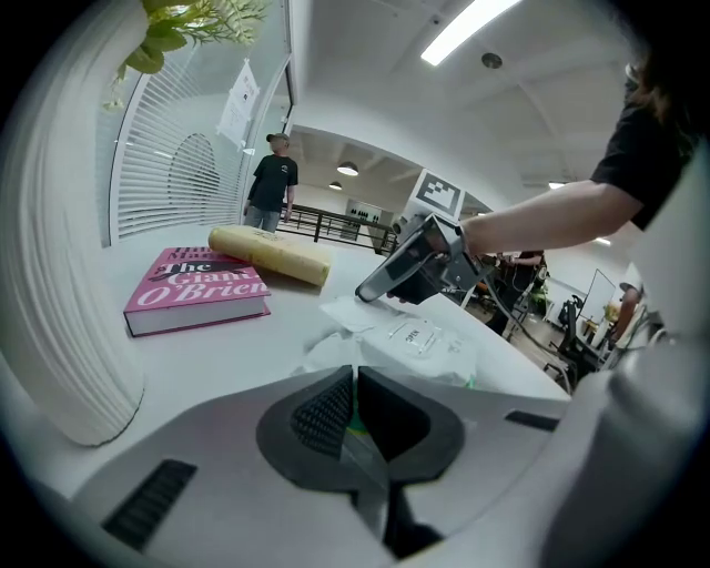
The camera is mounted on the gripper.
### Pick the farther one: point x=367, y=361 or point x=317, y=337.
point x=317, y=337

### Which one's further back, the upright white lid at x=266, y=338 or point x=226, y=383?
upright white lid not visible

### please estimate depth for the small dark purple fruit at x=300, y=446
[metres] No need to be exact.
small dark purple fruit not visible

